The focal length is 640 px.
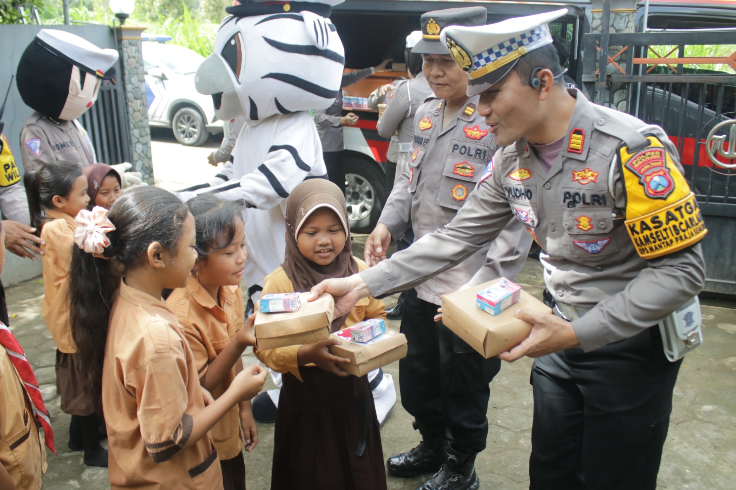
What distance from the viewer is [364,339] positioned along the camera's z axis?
7.73ft

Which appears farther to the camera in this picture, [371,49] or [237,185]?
[371,49]

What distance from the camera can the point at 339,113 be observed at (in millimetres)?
6377

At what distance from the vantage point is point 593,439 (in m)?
2.10

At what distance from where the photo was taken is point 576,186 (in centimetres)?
202

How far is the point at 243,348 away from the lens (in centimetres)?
231

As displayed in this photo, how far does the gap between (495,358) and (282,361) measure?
97 cm

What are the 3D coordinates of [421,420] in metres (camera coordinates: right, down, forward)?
(0.26, 0.85, 3.14)

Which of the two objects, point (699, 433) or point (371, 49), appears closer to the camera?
point (699, 433)

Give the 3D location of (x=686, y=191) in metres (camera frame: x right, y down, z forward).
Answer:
(0.91, -0.15, 1.83)

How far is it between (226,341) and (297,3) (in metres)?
2.01

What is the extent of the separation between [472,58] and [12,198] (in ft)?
10.1

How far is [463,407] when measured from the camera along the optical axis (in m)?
2.86

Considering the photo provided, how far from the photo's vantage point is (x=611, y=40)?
5055 mm

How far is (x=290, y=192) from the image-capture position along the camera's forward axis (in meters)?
3.43

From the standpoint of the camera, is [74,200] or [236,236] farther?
[74,200]

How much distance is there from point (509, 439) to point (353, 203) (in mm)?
3888

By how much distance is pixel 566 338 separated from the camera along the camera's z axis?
1943mm

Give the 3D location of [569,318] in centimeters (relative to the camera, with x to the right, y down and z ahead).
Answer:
(67, 25, 215)

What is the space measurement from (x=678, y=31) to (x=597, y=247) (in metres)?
3.52

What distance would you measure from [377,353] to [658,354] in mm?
924

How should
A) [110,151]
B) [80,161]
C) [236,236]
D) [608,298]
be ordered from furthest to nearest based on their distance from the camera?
[110,151], [80,161], [236,236], [608,298]

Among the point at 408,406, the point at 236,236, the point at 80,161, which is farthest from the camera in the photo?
the point at 80,161
